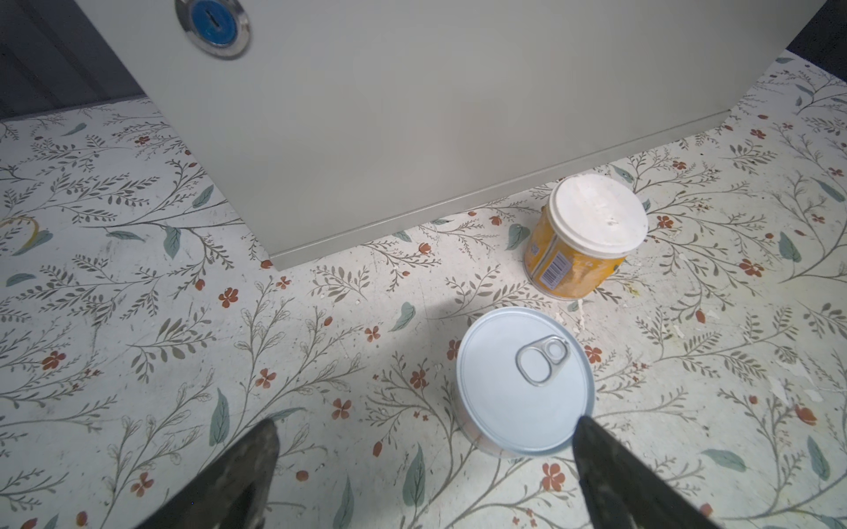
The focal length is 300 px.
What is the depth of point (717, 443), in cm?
20.1
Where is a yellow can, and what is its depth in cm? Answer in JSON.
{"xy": [592, 225], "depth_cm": 19.9}
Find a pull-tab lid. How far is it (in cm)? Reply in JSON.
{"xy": [525, 377], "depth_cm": 16.5}
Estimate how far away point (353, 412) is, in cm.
21.1
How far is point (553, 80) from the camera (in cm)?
22.0
